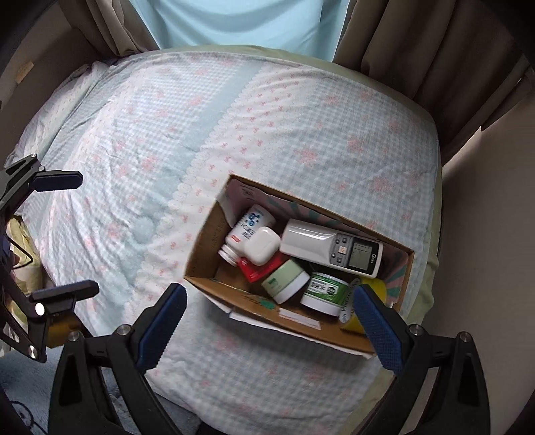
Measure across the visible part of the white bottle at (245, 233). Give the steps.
Actual size ≈ 10.6 cm
Edge pixels: (223, 258), (267, 210)
Size in the image = sqrt((267 - 223)^2 + (258 - 210)^2) = 65 px
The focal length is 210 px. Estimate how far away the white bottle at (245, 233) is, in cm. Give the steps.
Distance = focal length * actual size / size in the image = 210 * 10.6 / 65 = 34.2 cm
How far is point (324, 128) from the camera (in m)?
0.426
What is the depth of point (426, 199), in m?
0.372
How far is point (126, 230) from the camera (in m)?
0.395
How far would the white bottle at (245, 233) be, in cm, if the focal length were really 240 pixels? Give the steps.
Distance = focal length * actual size / size in the image = 240 * 10.6 / 65 = 39.1 cm
